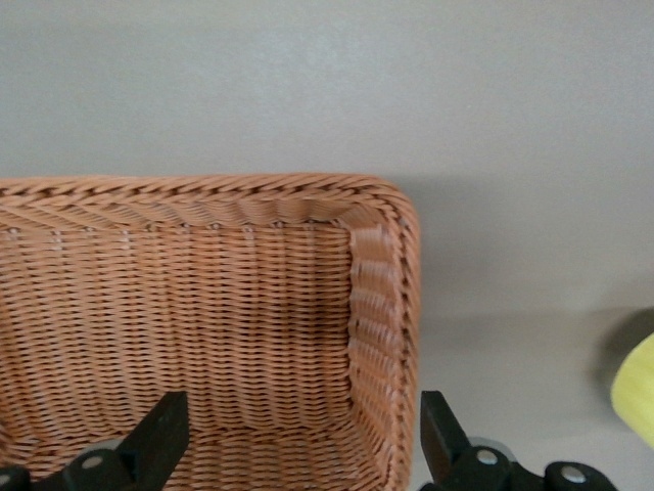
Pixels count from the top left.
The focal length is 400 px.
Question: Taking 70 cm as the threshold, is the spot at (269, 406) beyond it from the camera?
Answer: no

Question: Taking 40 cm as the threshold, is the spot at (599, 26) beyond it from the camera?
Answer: no

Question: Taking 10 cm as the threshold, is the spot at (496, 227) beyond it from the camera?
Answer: yes

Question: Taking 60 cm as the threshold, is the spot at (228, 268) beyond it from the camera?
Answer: no

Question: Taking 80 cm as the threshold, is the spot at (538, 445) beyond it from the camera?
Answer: no

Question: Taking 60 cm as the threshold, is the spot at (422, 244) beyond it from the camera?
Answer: no

